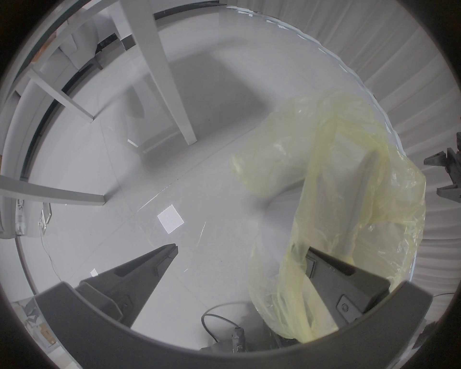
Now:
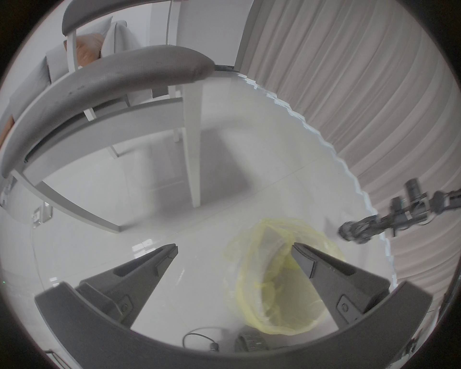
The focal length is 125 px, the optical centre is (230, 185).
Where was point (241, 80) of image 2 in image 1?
[231, 10]
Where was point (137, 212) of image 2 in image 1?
[120, 171]
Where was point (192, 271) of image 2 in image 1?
[200, 235]
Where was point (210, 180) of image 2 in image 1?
[208, 106]
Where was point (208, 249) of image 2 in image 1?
[217, 201]
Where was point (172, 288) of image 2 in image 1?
[177, 260]
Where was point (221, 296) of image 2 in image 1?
[243, 264]
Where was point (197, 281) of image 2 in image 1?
[208, 248]
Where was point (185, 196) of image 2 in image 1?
[175, 133]
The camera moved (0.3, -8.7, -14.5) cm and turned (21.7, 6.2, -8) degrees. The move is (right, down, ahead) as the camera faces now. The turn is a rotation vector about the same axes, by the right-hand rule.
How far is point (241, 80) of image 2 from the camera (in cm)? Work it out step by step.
Same point in image 1: (231, 10)
Lens distortion: too large to triangulate
Estimated depth ≈ 136.5 cm
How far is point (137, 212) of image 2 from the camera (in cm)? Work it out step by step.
Same point in image 1: (120, 171)
Lens distortion: too large to triangulate
Estimated depth ≈ 40.3 cm
